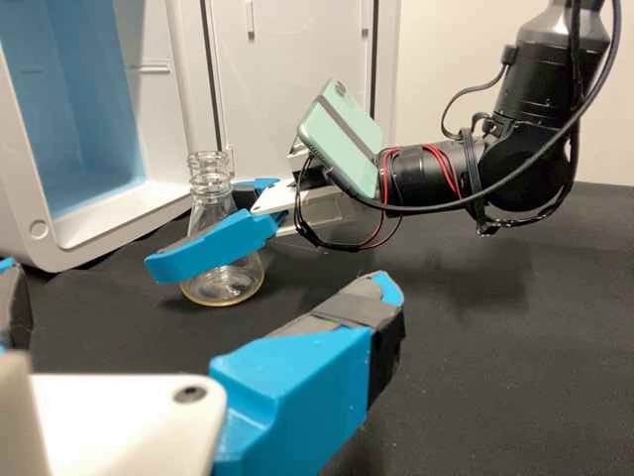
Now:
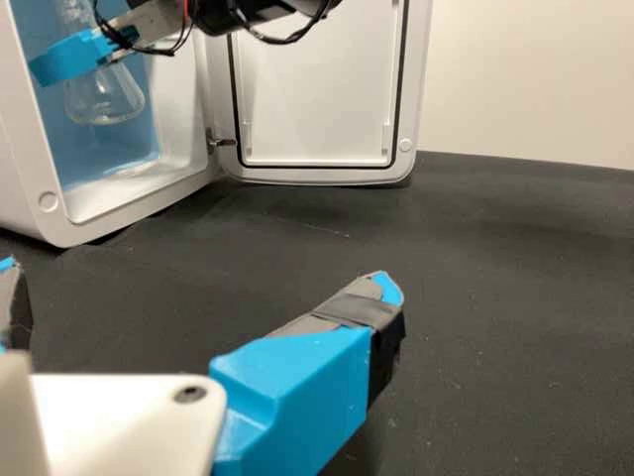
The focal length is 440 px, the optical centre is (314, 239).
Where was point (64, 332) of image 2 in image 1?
[57, 354]
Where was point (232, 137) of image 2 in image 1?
hidden
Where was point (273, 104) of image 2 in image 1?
[254, 130]
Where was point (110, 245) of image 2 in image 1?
[99, 268]
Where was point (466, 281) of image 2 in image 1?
[435, 292]
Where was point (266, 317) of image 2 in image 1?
[249, 333]
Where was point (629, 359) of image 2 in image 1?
[581, 359]
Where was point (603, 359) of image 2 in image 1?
[558, 359]
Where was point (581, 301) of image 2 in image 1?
[540, 307]
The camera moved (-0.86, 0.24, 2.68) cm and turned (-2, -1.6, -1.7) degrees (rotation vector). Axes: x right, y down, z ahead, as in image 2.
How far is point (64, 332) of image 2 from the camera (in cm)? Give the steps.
Match in image 1: (57, 354)
Lens distortion: small
Without the rotation = (57, 354) rotated by (2, 1.6, 1.7) degrees = (72, 329)
Shift in x = 72 − 64 = 8 px, too small to triangulate
Depth by eye ≈ 33.0 cm
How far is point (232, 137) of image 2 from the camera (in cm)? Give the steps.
Match in image 1: hidden, so can't triangulate
Depth by eye ≈ 59.3 cm
